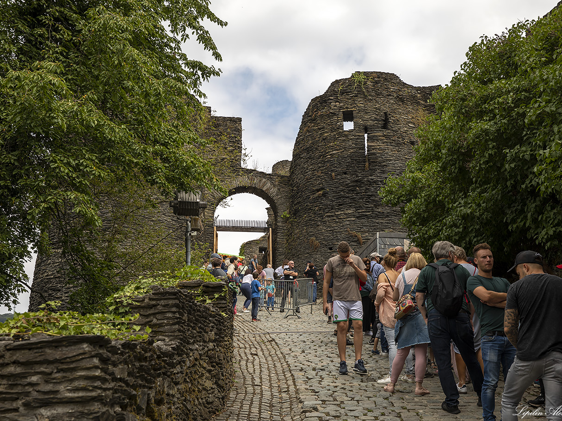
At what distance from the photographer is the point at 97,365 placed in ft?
8.16

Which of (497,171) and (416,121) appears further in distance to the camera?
(416,121)

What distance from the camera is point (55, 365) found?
8.10 ft

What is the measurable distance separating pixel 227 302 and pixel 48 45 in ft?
19.6

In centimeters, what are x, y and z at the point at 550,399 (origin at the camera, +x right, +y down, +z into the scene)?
(199, 139, 360)

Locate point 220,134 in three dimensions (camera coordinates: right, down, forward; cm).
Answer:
(-330, -416, 2635)

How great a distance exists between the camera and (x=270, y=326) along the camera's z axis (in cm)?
1275

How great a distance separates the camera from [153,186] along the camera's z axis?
10216 millimetres

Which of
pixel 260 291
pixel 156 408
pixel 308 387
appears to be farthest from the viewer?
pixel 260 291

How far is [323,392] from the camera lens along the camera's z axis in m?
6.20

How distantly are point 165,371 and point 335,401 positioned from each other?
276cm

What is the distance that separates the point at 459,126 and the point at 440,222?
2.62m

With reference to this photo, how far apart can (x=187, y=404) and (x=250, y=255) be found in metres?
34.7

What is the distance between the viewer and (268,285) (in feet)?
53.8

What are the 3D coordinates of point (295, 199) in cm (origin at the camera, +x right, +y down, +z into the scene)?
(84, -63, 2751)

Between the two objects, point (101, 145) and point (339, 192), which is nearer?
point (101, 145)

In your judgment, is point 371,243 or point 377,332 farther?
point 371,243

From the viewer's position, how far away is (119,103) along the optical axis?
9201 mm

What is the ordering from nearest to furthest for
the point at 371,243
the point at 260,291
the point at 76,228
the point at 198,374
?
the point at 198,374
the point at 76,228
the point at 260,291
the point at 371,243

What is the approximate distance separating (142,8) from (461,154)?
7.11m

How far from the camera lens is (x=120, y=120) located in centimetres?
1029

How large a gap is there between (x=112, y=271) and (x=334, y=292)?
5.84 metres

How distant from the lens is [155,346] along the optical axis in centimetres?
351
